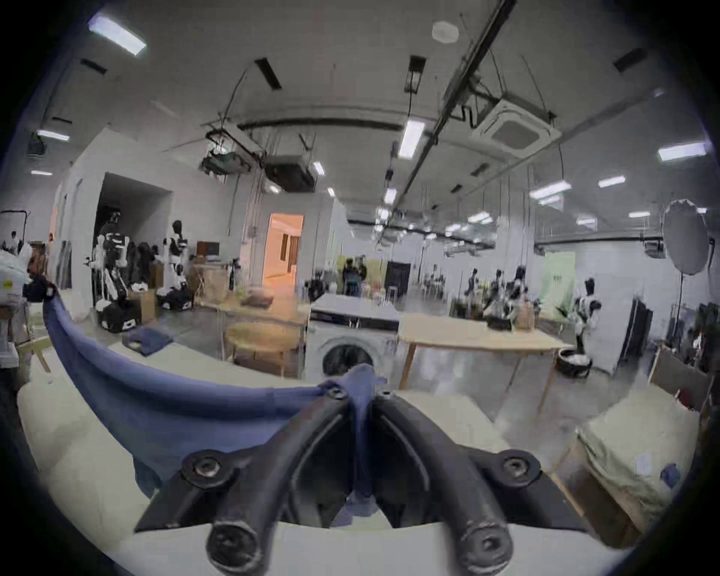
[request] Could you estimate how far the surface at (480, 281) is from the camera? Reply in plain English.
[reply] The z-distance from the camera to the surface at (480, 281) is 5.95 metres.
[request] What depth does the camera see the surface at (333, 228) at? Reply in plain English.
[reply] The range from the camera to the surface at (333, 228) is 6.54 metres.
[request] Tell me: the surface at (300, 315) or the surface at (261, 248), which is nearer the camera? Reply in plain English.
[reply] When the surface at (300, 315) and the surface at (261, 248) are compared by distance to the camera, the closer is the surface at (300, 315).
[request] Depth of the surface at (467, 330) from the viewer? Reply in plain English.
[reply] The surface at (467, 330) sits 1.64 metres from the camera.
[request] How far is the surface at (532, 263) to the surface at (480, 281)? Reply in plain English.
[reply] The straight-line distance between the surface at (532, 263) and the surface at (480, 281) is 1.79 metres.
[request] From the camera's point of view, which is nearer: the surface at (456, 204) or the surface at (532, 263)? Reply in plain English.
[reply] Looking at the surface at (456, 204) and the surface at (532, 263), the camera sits closer to the surface at (532, 263).
